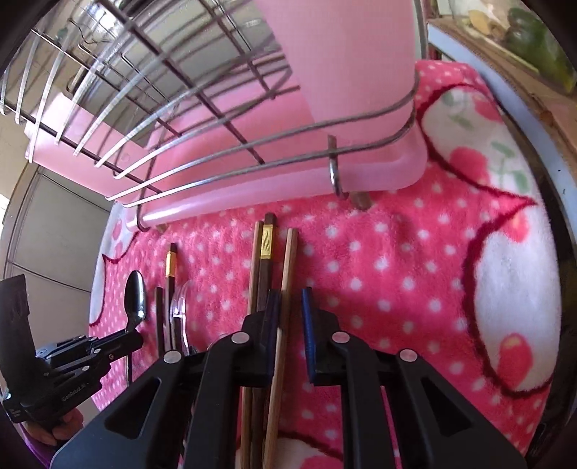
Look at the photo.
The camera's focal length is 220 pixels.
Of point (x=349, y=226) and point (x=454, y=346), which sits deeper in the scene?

Point (x=349, y=226)

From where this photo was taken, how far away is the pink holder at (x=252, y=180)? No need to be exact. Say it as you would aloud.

One hundred twenty-three millimetres

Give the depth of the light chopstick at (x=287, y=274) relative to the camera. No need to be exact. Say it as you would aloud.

One hundred twenty-eight millimetres

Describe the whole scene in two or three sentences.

A pink plastic container with a metal wire rack sits on a pink and white polka-dot cloth. Several chopsticks, some light and some dark, lie on the cloth along with metal spoons. Black gripper parts reach in from the bottom of the view, and part of a hand is visible at the lower left.

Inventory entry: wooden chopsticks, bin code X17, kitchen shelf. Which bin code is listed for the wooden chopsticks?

Bin code X17

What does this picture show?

It shows chopsticks and spoons lying on a pink polka-dot cloth in front of a pink container and a wire rack, with a black gripper in the foreground.

